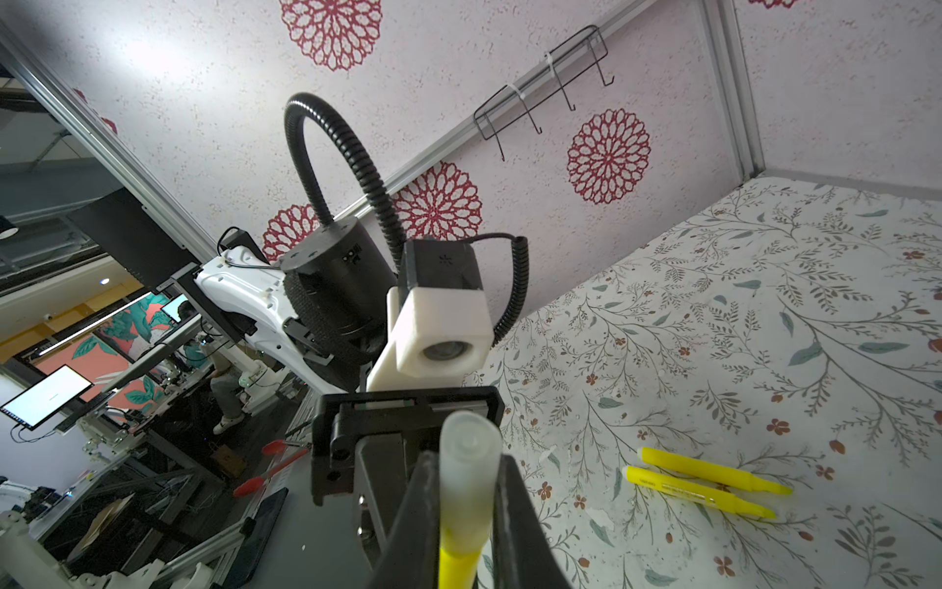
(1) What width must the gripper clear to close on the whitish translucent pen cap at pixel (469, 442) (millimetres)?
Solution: 14 millimetres.
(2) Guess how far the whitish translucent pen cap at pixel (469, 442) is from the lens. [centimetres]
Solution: 8.5 centimetres.
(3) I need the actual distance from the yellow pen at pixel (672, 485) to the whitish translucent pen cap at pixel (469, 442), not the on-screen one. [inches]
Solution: 13.7 inches.
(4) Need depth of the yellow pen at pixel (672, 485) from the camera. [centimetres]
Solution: 32.8 centimetres.
